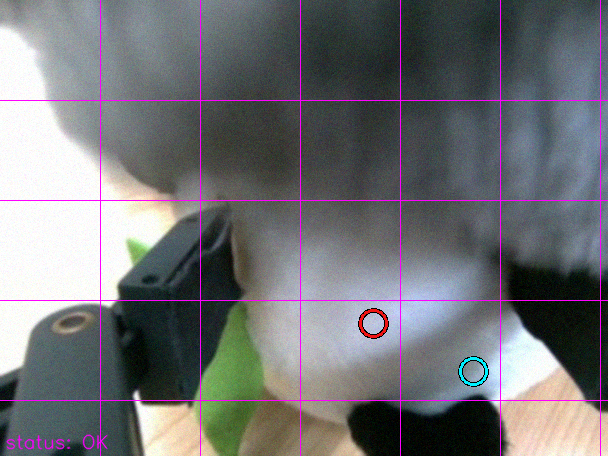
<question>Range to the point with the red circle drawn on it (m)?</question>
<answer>0.09 meters.</answer>
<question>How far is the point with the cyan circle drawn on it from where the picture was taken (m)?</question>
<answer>0.09 meters.</answer>
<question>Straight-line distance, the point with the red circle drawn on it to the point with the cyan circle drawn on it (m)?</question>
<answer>0.03 meters.</answer>
